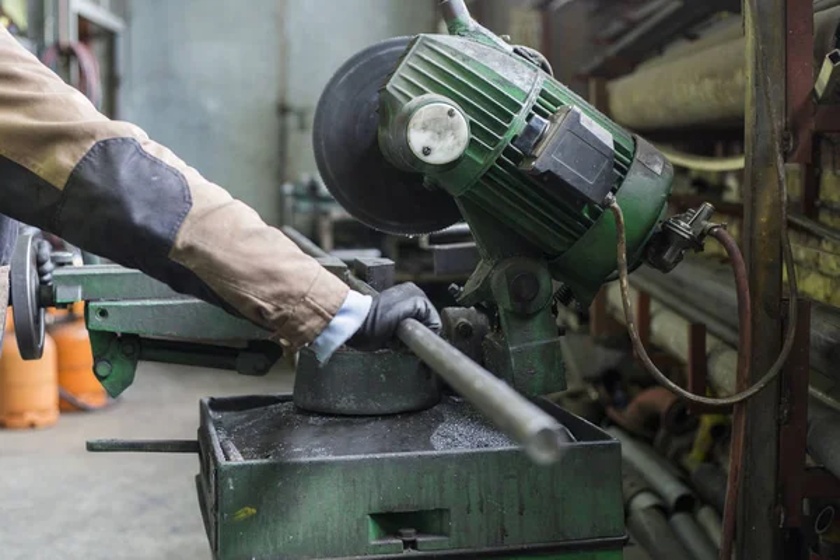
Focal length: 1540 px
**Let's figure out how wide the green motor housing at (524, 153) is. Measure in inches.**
9.5in.

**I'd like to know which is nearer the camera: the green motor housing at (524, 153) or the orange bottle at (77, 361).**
The green motor housing.

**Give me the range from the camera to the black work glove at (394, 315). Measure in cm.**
188.1cm.

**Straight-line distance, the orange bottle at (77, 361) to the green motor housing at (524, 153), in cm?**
317.4cm.

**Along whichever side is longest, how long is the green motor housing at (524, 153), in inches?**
16.2in.

